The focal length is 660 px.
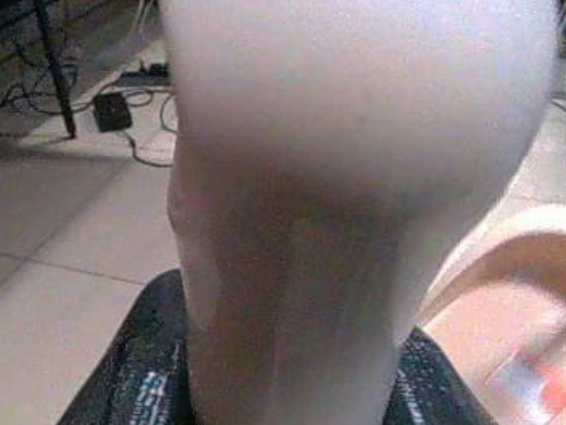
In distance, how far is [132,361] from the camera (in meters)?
0.064

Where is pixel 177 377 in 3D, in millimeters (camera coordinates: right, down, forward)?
(-10, 16, 62)

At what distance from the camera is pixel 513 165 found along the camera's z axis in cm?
6.1

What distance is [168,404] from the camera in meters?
0.059

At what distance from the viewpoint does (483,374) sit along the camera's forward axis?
2.048ft

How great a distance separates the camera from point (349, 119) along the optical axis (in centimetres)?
5.1

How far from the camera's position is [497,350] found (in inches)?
24.87

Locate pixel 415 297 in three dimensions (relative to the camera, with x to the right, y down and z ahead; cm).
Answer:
(1.1, 0.7, 5.6)

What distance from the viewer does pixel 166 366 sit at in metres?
0.062

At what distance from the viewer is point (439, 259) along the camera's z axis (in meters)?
0.060

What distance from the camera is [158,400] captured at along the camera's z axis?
0.195 feet
